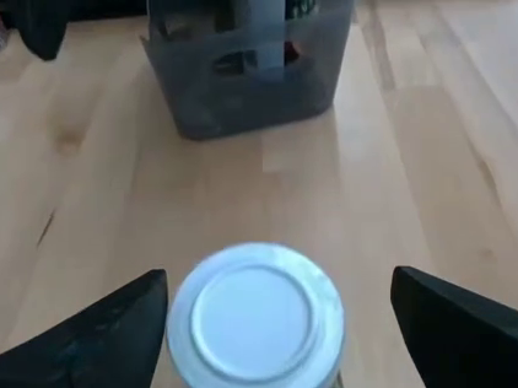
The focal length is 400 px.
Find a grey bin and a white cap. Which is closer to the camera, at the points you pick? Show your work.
Grey bin: pixel (222, 103), depth ≈ 27.3 cm
White cap: pixel (255, 323), depth ≈ 10.0 cm
Depths: 10.0 < 27.3
Closer: white cap
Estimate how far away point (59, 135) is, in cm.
32.6
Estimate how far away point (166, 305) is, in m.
0.101
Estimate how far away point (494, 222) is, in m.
0.231
